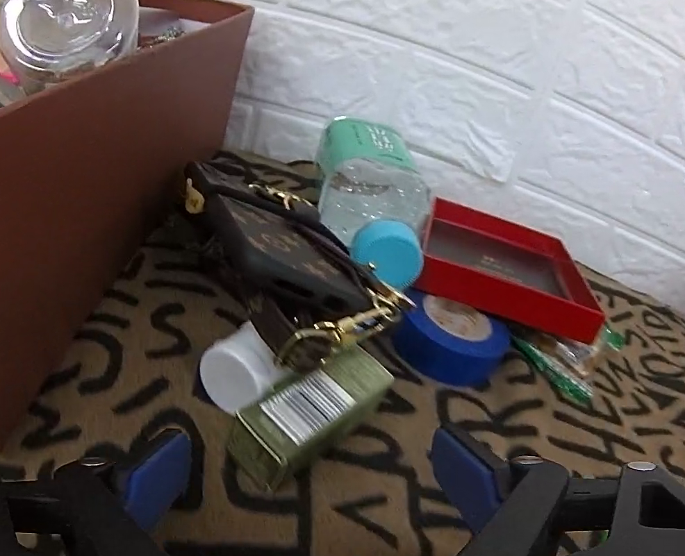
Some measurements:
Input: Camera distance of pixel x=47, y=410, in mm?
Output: Roughly 157 mm.
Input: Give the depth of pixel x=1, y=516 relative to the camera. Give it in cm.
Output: Roughly 6.8 cm.
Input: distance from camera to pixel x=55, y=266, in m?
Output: Roughly 0.151 m.
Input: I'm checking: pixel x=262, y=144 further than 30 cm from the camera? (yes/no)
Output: Yes.
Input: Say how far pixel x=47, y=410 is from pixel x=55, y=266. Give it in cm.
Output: Roughly 5.2 cm.
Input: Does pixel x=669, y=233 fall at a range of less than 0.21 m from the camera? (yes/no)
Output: No.
